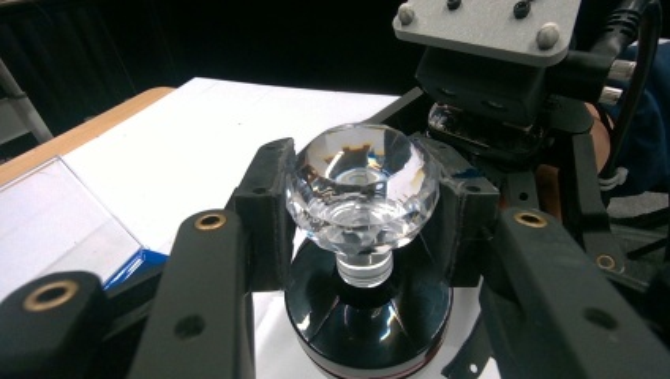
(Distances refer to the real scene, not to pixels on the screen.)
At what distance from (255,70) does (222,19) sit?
0.581 ft

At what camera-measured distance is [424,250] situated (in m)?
0.105

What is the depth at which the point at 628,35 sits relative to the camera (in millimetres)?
126

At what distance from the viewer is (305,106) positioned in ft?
1.553

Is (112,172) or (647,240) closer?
(112,172)

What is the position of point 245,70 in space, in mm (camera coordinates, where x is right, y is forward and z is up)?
(-286, 1090, 382)

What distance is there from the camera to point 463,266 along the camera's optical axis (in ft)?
0.289

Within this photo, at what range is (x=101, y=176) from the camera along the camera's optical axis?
362mm

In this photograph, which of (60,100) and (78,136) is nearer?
(78,136)

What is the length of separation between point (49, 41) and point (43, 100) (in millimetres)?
301

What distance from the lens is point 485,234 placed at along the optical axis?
0.082 m

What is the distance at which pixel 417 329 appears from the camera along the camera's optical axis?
3.64 inches

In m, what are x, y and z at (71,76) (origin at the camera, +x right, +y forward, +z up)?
(-1.377, 1.775, 0.593)

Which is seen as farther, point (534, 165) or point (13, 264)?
point (13, 264)

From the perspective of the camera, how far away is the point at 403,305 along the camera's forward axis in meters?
0.096

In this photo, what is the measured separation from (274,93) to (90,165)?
25.4 centimetres

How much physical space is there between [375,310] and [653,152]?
0.707ft
